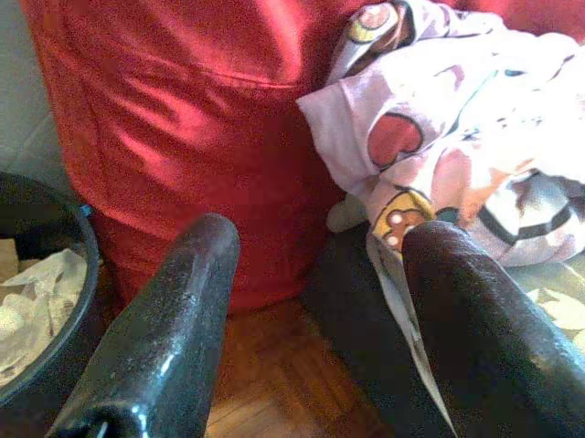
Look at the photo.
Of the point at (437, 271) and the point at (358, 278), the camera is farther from the point at (358, 278).
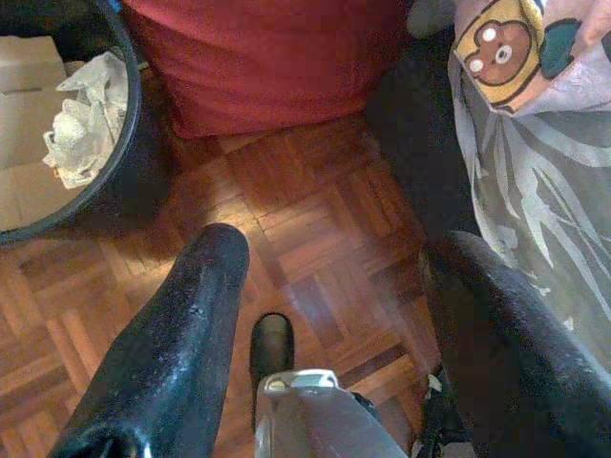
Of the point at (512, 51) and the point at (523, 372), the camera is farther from the point at (512, 51).
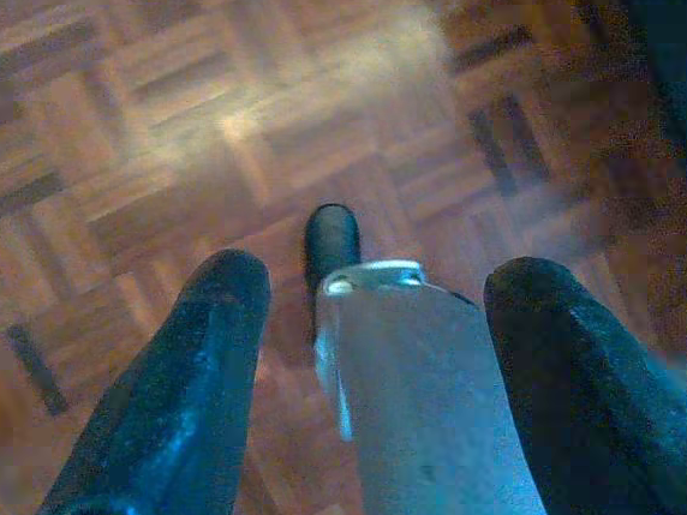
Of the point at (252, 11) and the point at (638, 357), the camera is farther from the point at (252, 11).
